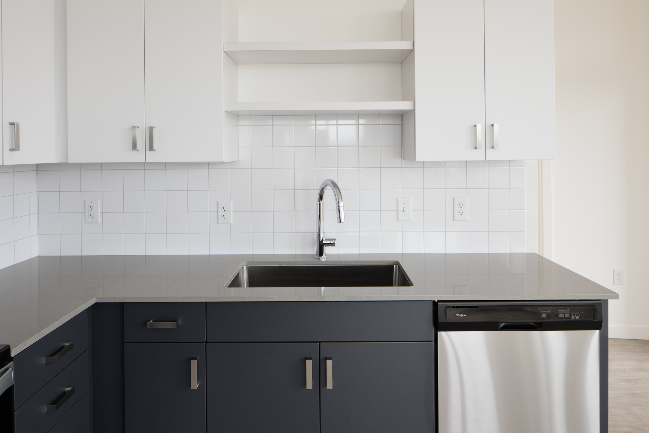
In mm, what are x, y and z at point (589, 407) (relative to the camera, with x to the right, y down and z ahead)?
(938, 674, 1732)

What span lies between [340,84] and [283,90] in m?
0.29

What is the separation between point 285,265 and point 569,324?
3.96 ft

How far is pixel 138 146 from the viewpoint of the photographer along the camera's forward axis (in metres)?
2.07

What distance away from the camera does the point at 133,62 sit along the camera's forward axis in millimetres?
2057

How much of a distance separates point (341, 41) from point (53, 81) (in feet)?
4.09

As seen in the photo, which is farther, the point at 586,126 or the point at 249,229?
the point at 586,126

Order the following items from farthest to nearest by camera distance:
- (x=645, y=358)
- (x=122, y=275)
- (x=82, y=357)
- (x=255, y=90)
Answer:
(x=645, y=358), (x=255, y=90), (x=122, y=275), (x=82, y=357)

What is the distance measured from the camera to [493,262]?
2219mm

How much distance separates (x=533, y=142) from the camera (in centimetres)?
210

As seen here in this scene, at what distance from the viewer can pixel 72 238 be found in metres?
2.46

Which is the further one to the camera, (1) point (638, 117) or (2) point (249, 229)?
(1) point (638, 117)

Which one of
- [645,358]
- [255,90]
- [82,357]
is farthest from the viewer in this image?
[645,358]

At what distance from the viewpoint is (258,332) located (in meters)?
1.74

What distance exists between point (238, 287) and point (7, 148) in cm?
100

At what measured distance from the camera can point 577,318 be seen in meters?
1.70

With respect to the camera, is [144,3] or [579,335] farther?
[144,3]

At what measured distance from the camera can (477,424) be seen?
1.75 meters

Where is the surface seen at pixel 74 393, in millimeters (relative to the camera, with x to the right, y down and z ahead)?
(-826, 583, 1619)

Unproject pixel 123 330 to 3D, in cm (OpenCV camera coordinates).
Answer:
(-72, 41, 175)

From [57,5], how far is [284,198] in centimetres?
129

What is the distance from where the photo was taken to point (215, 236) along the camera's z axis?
2.47 meters

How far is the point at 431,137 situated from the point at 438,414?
1101 mm
